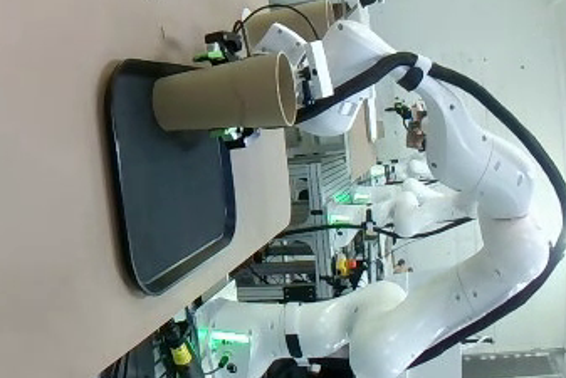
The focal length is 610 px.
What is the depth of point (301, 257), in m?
2.818
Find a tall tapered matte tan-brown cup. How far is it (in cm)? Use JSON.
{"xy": [247, 91], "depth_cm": 67.1}
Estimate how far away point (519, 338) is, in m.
5.612
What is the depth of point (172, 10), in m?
0.782
